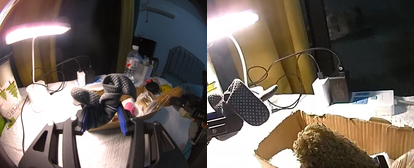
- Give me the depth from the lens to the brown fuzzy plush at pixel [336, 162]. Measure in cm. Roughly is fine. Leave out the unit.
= 9
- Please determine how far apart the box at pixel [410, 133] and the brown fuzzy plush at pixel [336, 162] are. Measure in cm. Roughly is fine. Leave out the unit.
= 20
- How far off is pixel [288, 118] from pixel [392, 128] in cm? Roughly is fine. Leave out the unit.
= 19
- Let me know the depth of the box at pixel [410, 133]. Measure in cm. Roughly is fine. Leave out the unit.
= 24
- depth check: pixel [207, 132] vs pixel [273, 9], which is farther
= pixel [273, 9]
